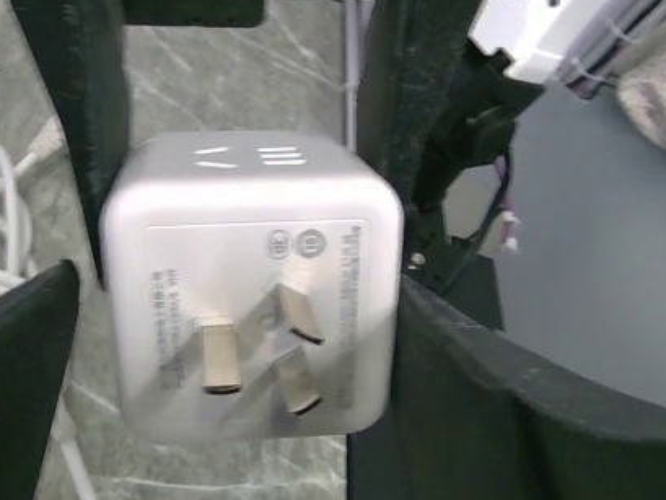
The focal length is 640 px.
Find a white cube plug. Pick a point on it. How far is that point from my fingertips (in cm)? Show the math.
Where the fingertips would meet: at (226, 283), depth ≈ 14.9 cm
White cube plug: at (251, 243), depth ≈ 11.7 cm
Forward = object depth - fingertip depth = 11.7 - 14.9 = -3.2 cm
Right of the fingertips ≈ 0.6 cm
Down from the fingertips ≈ -1.1 cm
Straight-line distance = sqrt(forward^2 + right^2 + down^2) = sqrt((-3.2)^2 + 0.6^2 + (-1.1)^2) = 3.4 cm
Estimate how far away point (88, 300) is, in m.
0.37
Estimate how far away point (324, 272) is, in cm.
12.0
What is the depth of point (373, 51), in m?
0.15
